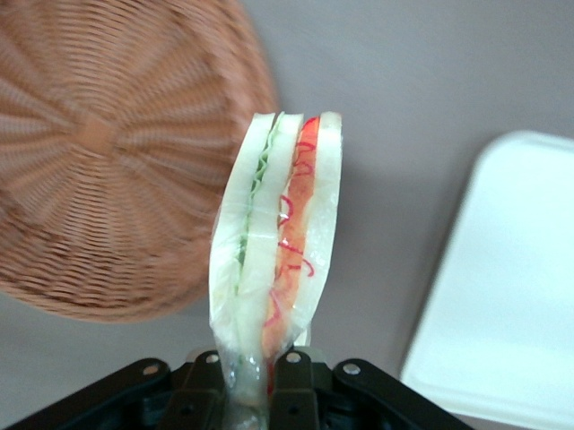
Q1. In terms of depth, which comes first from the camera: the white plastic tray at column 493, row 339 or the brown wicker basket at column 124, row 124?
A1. The brown wicker basket.

